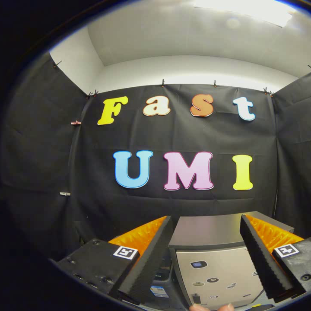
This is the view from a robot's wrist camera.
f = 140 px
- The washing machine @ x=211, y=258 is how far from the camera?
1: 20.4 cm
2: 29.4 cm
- 2
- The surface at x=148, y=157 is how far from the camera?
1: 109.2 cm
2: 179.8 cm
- 1
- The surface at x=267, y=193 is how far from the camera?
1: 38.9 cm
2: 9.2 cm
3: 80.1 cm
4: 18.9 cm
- 3
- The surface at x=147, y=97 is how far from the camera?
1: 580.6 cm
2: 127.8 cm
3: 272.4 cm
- 2
